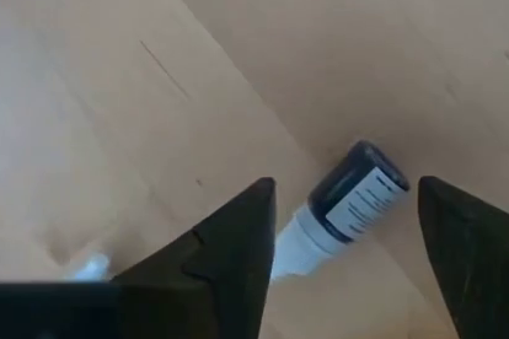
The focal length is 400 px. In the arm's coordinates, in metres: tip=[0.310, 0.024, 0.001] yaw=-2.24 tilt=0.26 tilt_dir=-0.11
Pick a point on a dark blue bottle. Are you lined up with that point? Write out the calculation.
Dark blue bottle: pixel (358, 195)
Going straight down, the gripper lands at: (344, 198)
Gap right in the picture: about 0.003 m
Gap up in the picture: about 0.002 m
Picture right, in the arm's axes = (cos(yaw), sin(yaw)) = (cos(-2.24), sin(-2.24)) = (-0.620, -0.784)
Picture up, in the arm's axes = (-sin(yaw), cos(yaw)) = (0.784, -0.620)
Move = gap right * picture right + gap up * picture up = 0.003 * (-0.620, -0.784) + 0.002 * (0.784, -0.620) = (0.000, -0.004) m
Goal = tip + move = (0.310, 0.024) + (0.000, -0.004) = (0.310, 0.020) m
Length of the move = sqrt(0.000^2 + (-0.004)^2) = 0.004 m
Lined up (within 0.02 m)? 0.004 < 0.02, so yes
